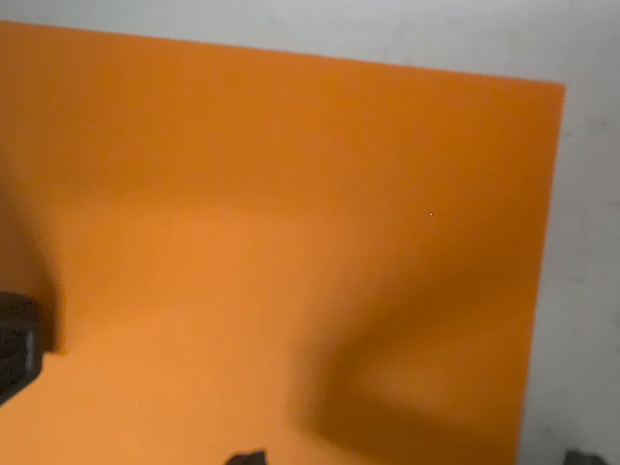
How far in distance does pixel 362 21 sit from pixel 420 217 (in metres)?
0.032

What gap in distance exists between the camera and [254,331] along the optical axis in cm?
11.7

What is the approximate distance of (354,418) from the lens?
11.2cm

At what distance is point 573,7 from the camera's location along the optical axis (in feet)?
0.256

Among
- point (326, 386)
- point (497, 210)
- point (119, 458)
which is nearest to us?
point (497, 210)

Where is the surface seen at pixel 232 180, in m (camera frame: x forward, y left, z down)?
(0.110, 0.013, -0.010)

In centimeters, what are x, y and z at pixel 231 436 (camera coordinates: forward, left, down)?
(12.5, 1.4, 3.8)

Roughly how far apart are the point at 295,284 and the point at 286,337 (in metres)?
0.010

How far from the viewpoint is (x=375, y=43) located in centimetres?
9.2

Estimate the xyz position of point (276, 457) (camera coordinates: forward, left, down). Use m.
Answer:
(0.122, 0.005, 0.041)

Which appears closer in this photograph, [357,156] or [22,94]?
[357,156]

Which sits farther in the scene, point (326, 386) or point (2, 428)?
point (2, 428)

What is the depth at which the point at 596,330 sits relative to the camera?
9.0 cm

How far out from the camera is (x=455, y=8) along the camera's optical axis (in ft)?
0.279

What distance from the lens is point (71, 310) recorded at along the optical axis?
0.134m

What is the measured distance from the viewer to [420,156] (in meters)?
0.094

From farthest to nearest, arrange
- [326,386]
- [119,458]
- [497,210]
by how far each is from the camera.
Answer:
[119,458] → [326,386] → [497,210]

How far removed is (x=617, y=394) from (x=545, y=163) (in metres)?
0.038

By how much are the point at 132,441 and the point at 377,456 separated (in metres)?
0.056

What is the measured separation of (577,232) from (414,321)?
3.2 centimetres

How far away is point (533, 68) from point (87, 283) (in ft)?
0.324

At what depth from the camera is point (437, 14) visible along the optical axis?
0.086 meters

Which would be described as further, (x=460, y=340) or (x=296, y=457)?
(x=296, y=457)
